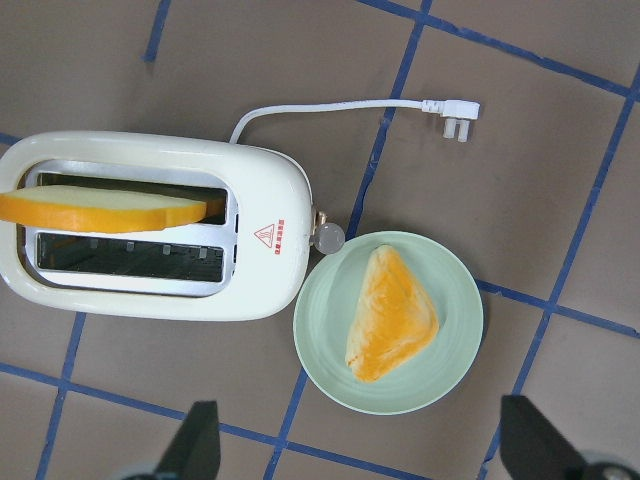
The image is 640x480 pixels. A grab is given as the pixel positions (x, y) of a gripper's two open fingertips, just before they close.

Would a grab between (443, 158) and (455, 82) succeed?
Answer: Yes

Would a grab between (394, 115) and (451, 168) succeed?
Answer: No

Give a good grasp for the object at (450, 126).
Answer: [[432, 146], [437, 91]]

